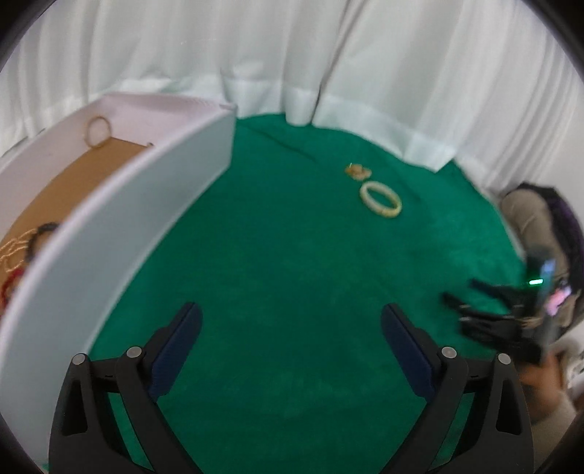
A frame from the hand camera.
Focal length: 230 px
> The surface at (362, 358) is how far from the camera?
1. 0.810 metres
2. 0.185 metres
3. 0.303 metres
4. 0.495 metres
2
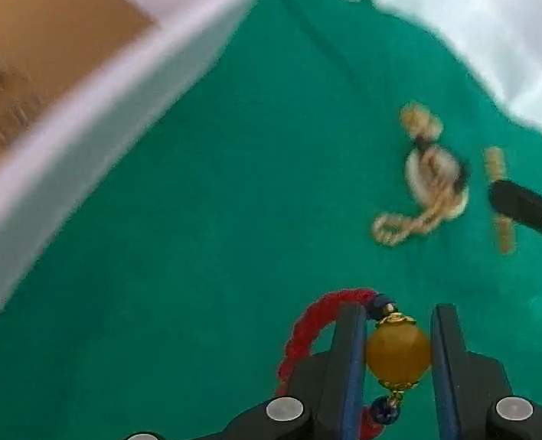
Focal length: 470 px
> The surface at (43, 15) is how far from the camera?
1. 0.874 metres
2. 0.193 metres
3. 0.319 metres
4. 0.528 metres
3
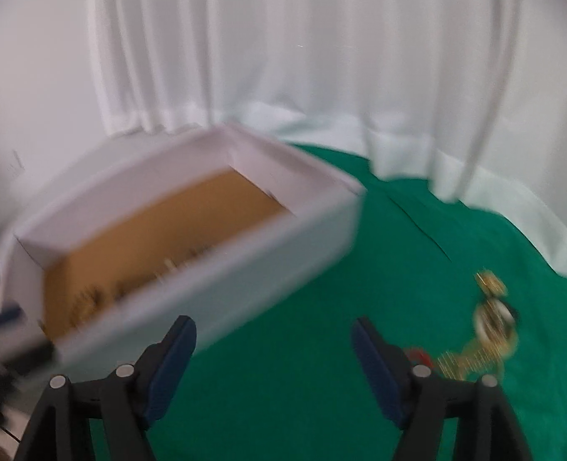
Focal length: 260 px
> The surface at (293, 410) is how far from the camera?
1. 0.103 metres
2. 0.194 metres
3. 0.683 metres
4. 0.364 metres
2
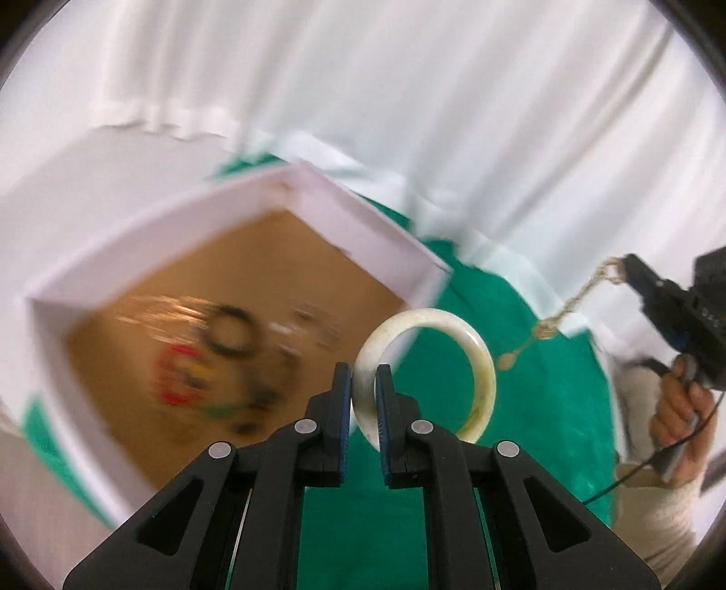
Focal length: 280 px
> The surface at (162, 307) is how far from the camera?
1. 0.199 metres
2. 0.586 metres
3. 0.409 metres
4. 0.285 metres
4
